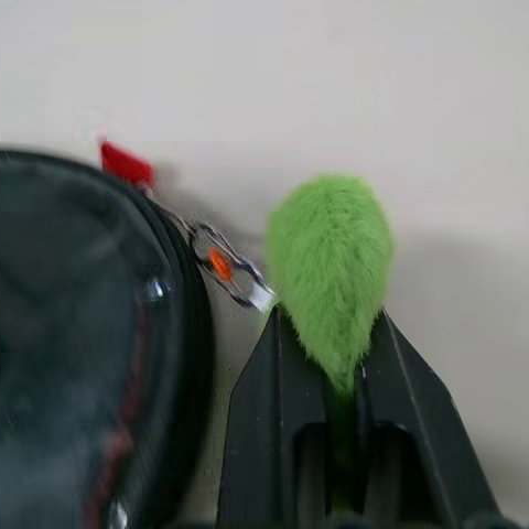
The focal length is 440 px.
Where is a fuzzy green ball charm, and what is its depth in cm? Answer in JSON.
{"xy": [327, 265], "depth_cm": 7.1}
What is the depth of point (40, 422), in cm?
11.7
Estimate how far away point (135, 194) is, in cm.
14.4
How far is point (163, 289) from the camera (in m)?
0.13
